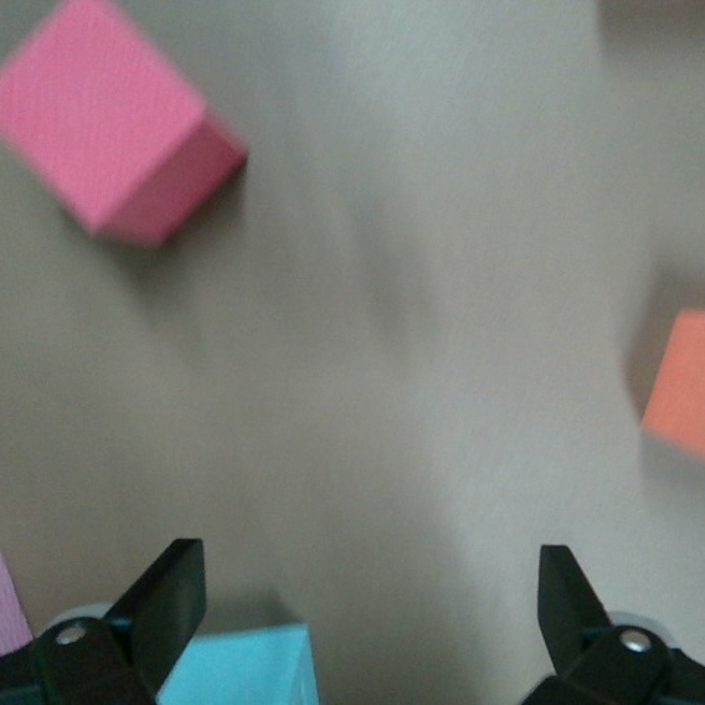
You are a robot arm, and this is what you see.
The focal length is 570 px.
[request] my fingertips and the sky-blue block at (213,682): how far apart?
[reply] About 12.7 centimetres
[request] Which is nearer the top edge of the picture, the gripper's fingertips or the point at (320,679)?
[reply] The gripper's fingertips
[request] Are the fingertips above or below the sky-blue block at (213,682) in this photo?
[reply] Above
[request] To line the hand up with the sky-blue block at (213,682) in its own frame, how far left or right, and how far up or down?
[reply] 7.2 centimetres to the left, 8.0 centimetres down
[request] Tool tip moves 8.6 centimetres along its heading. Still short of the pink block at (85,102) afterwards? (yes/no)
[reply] No
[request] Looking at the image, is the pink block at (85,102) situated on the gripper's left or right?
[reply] Left
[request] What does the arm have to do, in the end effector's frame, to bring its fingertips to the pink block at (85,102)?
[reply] 10.4 centimetres to the left, 15.0 centimetres up, 4.9 centimetres forward
